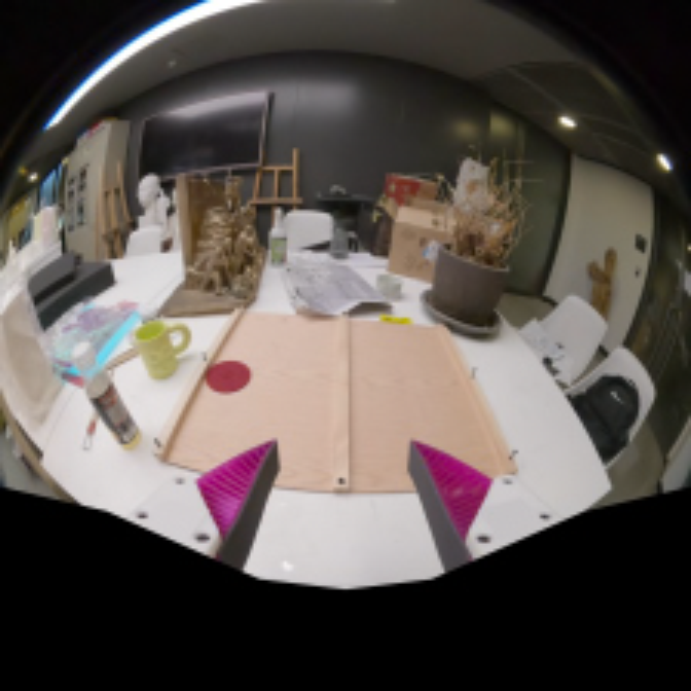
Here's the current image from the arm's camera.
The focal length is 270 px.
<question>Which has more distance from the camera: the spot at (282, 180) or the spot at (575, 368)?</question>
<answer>spot at (282, 180)</answer>
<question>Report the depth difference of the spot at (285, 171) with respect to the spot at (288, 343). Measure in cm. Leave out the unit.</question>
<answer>151.1</answer>
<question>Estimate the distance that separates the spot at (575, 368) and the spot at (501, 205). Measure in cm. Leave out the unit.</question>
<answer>98.9</answer>
